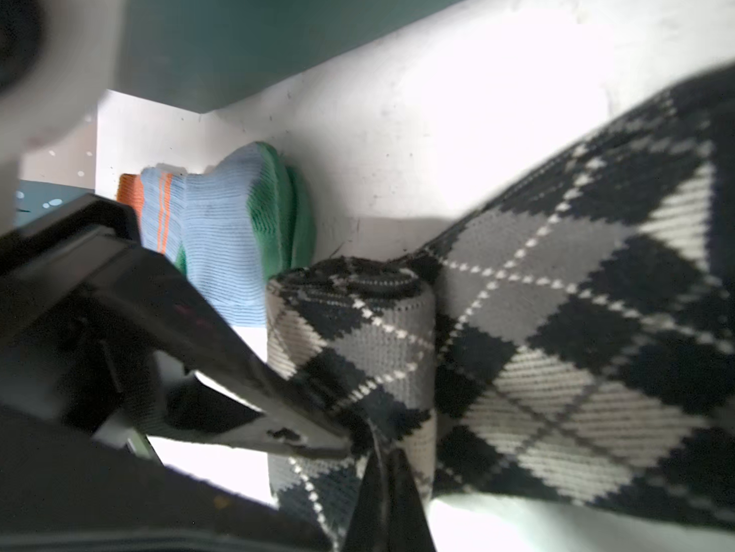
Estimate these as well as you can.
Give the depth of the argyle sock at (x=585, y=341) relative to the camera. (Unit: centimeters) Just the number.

7.3

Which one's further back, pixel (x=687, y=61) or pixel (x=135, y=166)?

pixel (x=135, y=166)

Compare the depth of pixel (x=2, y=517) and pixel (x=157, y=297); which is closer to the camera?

pixel (x=2, y=517)

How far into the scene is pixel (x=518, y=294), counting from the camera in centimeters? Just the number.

8.1

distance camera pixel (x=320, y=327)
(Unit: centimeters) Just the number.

9.5

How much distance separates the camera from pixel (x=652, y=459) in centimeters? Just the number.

6.7

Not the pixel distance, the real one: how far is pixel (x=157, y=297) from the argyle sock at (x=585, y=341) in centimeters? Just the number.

10.6

